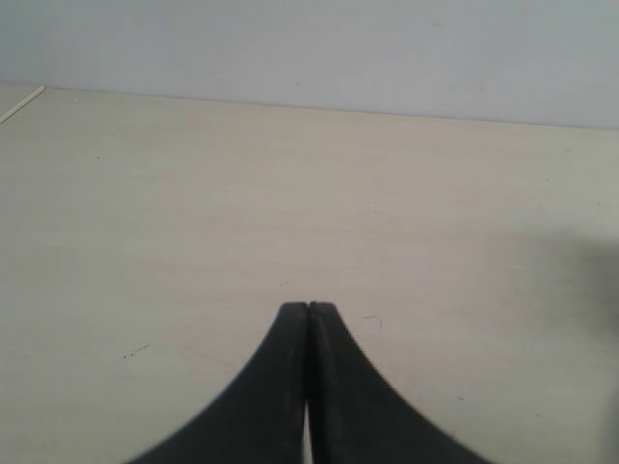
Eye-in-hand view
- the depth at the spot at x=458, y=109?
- 0.652 m
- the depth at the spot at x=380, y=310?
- 0.360 m
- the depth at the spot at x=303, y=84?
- 0.631 m
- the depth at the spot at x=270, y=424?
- 0.067 m
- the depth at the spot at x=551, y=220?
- 0.474 m
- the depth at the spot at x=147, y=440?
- 0.270 m
